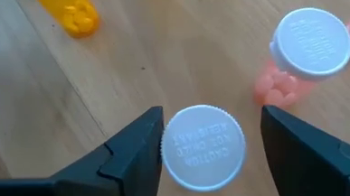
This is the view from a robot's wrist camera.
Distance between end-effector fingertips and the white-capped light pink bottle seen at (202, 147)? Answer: It's 2.2 centimeters.
